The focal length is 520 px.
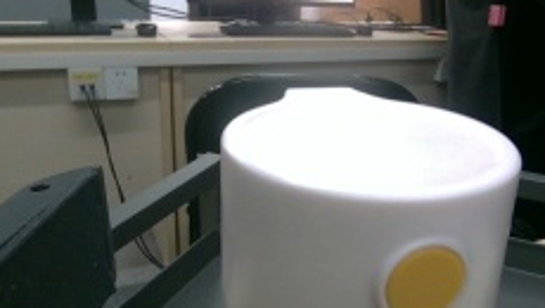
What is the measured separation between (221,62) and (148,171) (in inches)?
14.85

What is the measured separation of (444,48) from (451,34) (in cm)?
26.9

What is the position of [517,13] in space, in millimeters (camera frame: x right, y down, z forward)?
(680, -391, 1376)

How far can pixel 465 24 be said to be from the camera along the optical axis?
4.672 feet

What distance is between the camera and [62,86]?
1.36 m

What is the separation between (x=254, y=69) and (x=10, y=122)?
66.3cm

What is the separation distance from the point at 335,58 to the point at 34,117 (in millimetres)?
867

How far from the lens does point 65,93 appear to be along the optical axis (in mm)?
1367

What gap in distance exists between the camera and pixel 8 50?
4.230ft

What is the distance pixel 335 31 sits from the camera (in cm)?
166.9

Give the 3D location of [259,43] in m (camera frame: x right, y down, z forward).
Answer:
(-0.035, -0.322, 1.512)

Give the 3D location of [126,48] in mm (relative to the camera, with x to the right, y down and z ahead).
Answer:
(-383, -280, 1392)

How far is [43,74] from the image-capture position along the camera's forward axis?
1.33m

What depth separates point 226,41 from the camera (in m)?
1.49

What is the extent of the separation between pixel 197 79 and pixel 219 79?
62mm

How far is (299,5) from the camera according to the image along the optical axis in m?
1.79

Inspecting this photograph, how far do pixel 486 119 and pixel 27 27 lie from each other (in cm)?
134.0

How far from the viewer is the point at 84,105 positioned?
54.83 inches
